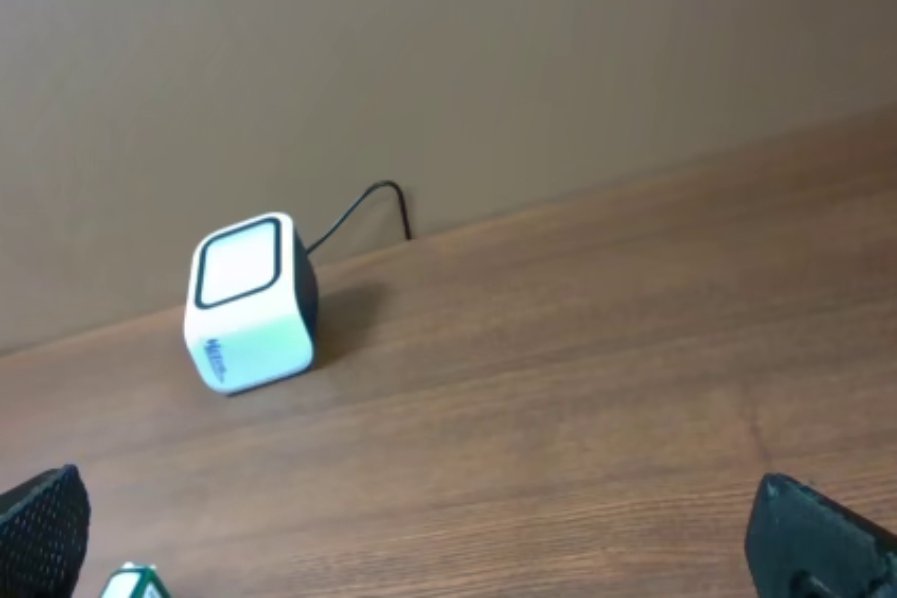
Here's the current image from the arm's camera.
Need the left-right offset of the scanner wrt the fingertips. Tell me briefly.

Estimate: 121 mm to the left.

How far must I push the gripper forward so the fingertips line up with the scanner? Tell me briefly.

357 mm more.

